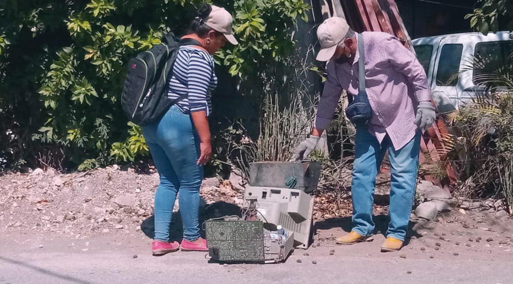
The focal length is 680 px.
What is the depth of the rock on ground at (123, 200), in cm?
638.7
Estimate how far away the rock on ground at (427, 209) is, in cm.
601.8
